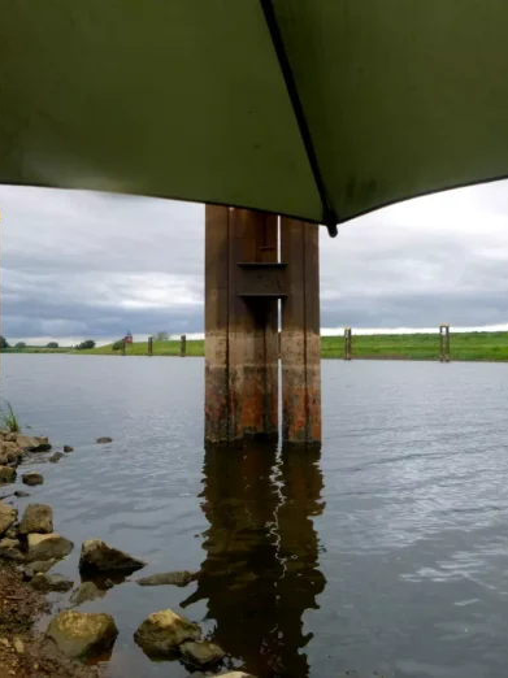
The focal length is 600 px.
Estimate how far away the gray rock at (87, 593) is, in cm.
540.6
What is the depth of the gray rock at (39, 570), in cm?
581.2
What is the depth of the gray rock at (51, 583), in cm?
548.8
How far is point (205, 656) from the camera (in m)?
4.441
